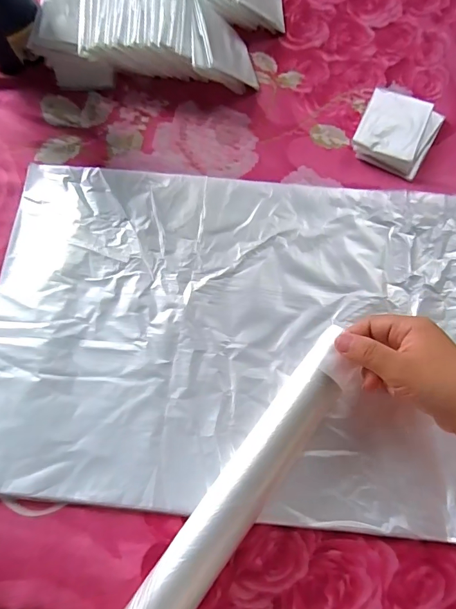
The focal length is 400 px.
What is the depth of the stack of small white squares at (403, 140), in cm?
41.1
